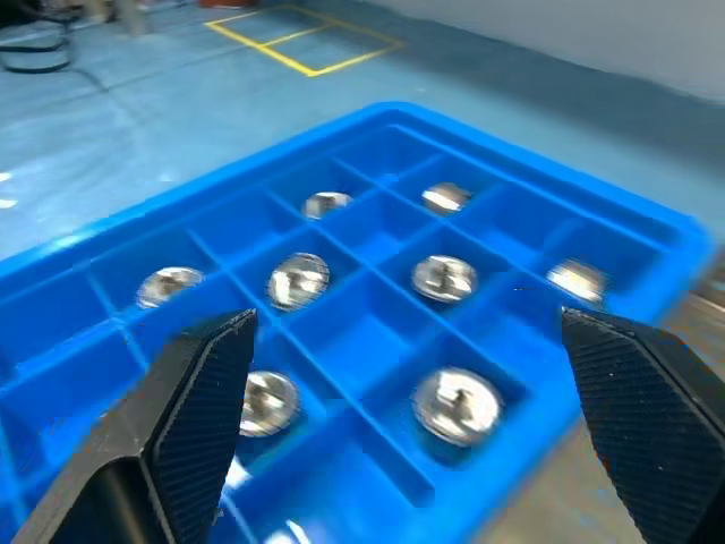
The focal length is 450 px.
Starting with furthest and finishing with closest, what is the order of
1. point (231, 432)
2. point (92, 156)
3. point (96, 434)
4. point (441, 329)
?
point (92, 156)
point (441, 329)
point (231, 432)
point (96, 434)

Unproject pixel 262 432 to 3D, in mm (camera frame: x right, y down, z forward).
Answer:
(-40, 70, 195)

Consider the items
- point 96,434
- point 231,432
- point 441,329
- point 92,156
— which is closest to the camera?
point 96,434

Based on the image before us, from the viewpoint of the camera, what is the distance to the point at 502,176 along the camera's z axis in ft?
0.987

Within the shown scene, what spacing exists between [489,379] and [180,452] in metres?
0.168

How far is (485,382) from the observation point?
20.7 cm

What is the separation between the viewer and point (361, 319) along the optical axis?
0.261 metres

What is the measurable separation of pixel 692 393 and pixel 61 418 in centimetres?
24.4

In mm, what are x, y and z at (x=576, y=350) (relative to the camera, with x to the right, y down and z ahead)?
(47, 17, 96)

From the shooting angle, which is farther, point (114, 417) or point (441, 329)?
point (441, 329)

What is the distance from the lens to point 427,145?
0.336 meters

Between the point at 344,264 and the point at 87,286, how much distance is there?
0.140 metres

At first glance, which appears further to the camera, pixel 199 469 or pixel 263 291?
pixel 263 291

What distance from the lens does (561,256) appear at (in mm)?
268

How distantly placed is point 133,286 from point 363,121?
0.634 ft

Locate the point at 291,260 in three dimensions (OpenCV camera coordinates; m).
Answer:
(-0.038, -0.007, 0.266)

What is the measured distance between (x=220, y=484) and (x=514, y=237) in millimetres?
259

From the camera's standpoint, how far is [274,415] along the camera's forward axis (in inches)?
7.83

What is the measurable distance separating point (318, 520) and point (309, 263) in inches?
5.33

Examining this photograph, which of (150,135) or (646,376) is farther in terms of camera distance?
(150,135)

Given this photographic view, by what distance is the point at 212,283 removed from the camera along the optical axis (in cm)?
23.7

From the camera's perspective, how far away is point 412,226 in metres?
0.298

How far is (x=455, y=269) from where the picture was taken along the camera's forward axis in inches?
10.30
